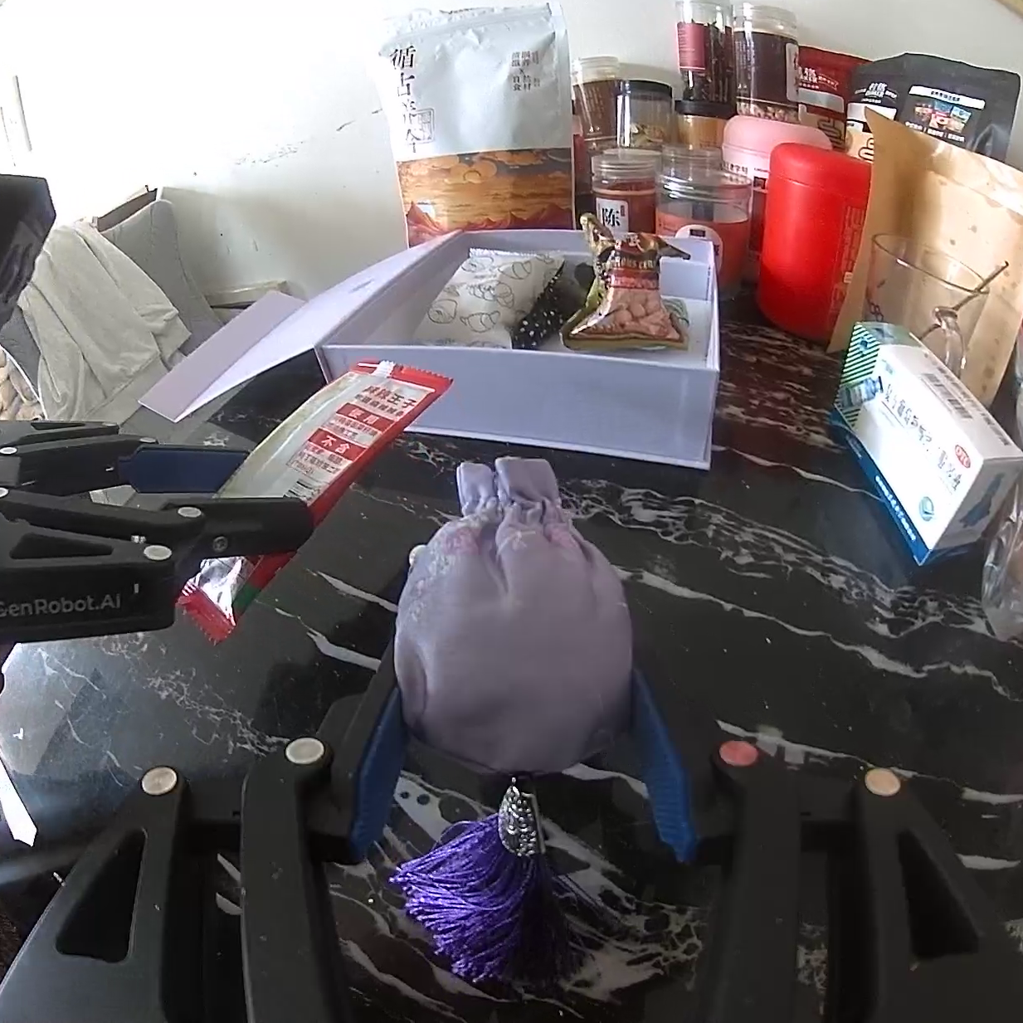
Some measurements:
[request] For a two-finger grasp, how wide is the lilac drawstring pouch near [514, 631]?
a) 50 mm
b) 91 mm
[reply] a
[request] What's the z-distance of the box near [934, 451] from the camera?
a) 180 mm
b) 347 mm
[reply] a
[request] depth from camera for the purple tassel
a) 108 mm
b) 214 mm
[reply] a
